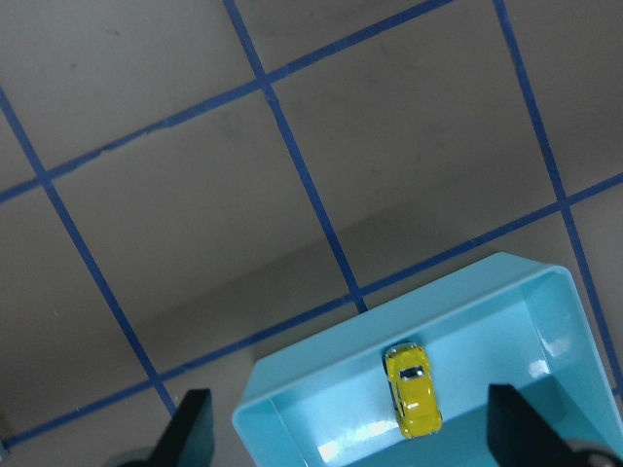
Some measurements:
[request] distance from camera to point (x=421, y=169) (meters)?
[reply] 0.468 meters
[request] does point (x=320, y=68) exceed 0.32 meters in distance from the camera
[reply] yes
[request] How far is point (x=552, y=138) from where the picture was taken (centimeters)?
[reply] 46.8 centimeters
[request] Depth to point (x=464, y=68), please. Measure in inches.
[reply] 17.7 inches
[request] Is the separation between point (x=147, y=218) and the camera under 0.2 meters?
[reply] no
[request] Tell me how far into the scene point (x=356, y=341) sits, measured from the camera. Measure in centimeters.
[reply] 42.4 centimeters
